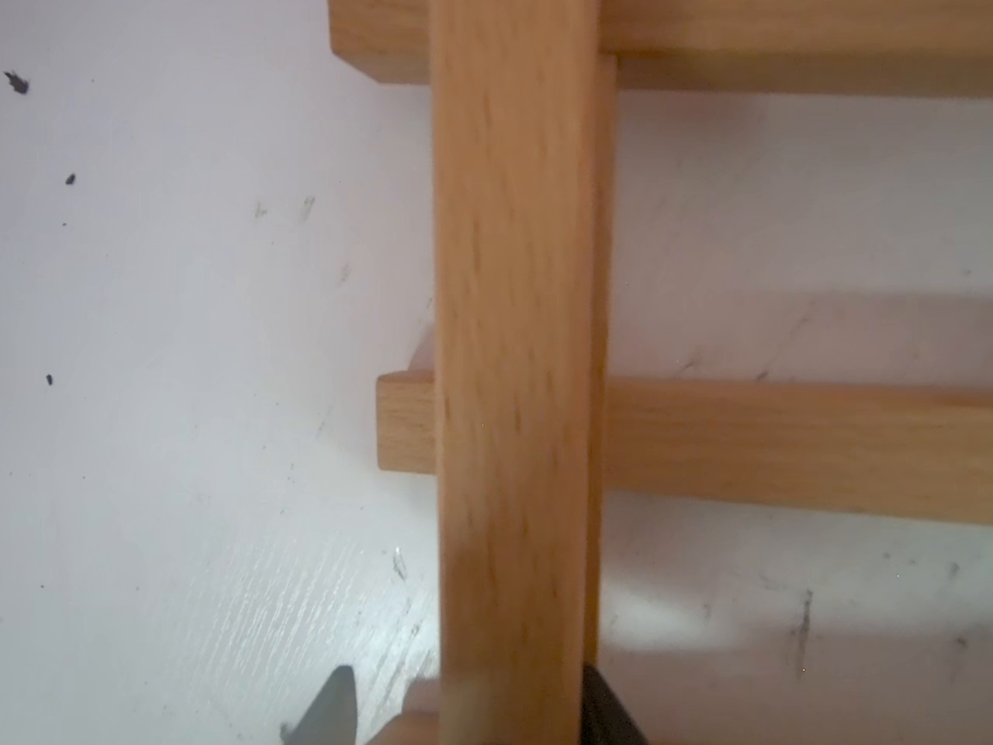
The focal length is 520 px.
how far sideways is the pale wooden easel from the tool tip
(in millimetres)

8 mm right

End effector frame, image vertical: up or down toward the pale wooden easel?
[A] up [B] down

A

How far must the jaws travel forward to reach the level of the pale wooden easel?
[A] 16 mm [B] 33 mm

A

